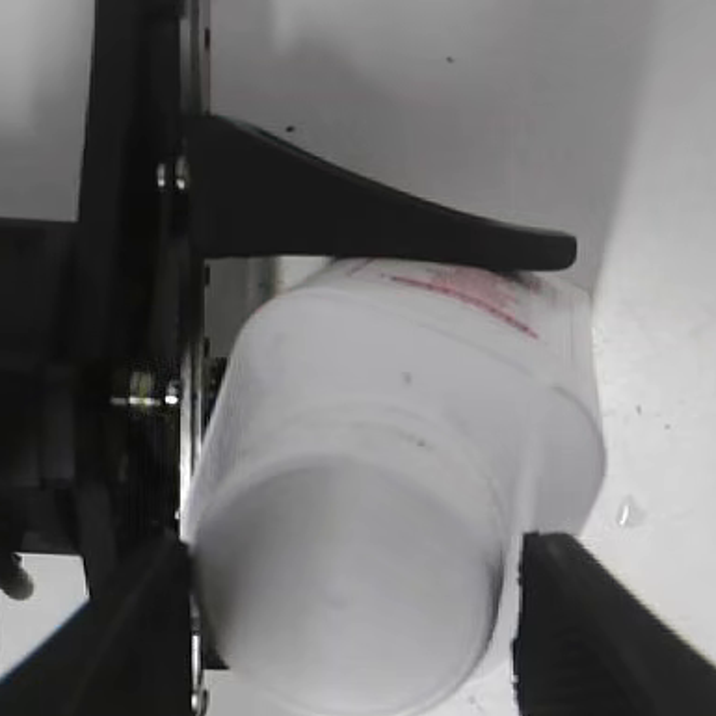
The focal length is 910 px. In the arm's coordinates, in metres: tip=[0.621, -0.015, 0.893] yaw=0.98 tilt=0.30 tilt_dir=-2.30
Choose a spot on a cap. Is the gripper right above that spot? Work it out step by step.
Cap: at (344, 577)
Where the gripper would land: (358, 603)
Offset right in the picture: about 0.001 m
Offset up in the picture: about 0.011 m
Picture right, in the arm's axes = (cos(yaw), sin(yaw)) = (cos(0.98), sin(0.98)) = (0.557, 0.830)
Picture up, in the arm's axes = (-sin(yaw), cos(yaw)) = (-0.830, 0.557)
Move = offset right * picture right + offset up * picture up = 0.001 * (0.557, 0.830) + 0.011 * (-0.830, 0.557) = (-0.009, 0.007) m
Goal = tip + move = (0.621, -0.015) + (-0.009, 0.007) = (0.612, -0.008) m
Length of the move = sqrt((-0.009)^2 + 0.007^2) = 0.011 m
Lined up (within 0.02 m)? 0.011 < 0.02, so yes
